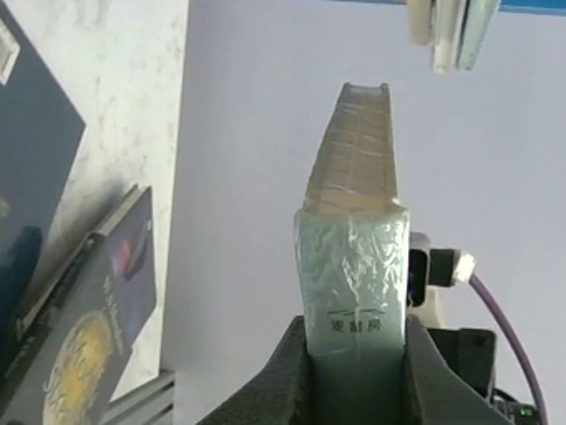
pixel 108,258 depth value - 53 cm
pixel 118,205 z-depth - 62 cm
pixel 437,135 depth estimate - 77 cm
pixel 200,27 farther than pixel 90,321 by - 33 cm
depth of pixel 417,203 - 78 cm
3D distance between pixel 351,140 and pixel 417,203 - 64 cm
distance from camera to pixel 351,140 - 16 cm
